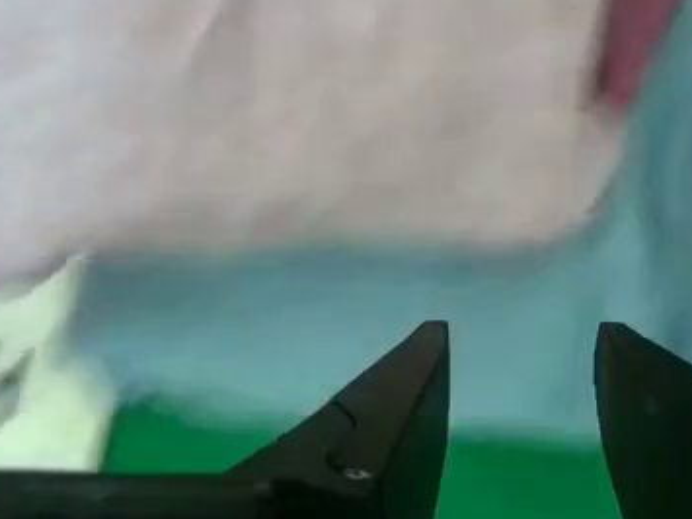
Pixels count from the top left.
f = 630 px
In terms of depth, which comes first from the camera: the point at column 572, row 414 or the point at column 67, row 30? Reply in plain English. The point at column 572, row 414 sits closer.
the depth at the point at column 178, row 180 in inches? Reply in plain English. Estimated at 12.0in.
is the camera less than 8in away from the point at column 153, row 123 no
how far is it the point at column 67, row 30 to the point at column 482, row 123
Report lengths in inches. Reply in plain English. It comes to 8.6in.
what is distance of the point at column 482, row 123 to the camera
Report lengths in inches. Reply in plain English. Close to 10.7in.
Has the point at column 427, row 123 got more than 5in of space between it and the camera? yes
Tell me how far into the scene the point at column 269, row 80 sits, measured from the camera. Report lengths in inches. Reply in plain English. It's 12.0in away.
